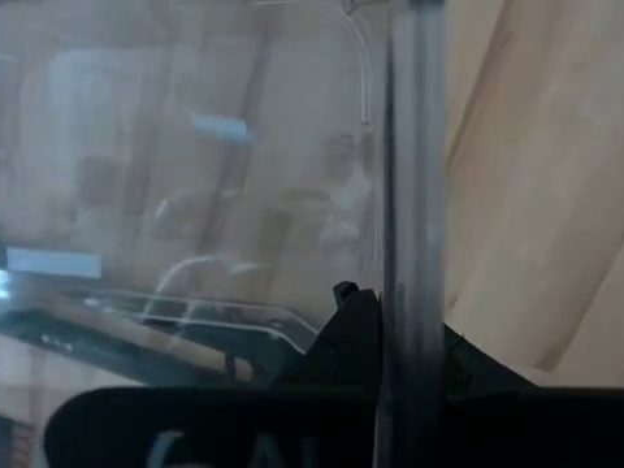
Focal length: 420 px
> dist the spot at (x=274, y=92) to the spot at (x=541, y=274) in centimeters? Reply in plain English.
roughly 23.5cm
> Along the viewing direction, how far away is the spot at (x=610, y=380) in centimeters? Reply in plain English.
Its depth is about 31.3cm.
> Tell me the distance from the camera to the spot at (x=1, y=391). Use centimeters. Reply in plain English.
The spot at (x=1, y=391) sits about 39.8cm away.
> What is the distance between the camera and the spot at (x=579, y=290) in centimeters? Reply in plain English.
I'd say 29.8cm.
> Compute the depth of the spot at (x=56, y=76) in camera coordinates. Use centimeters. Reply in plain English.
That's 32.3cm.
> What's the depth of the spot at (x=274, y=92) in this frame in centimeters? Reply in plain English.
29.9cm from the camera.
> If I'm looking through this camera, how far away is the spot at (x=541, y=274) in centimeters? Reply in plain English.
30.0cm or so.
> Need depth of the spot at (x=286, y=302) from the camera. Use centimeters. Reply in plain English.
Roughly 33.9cm.
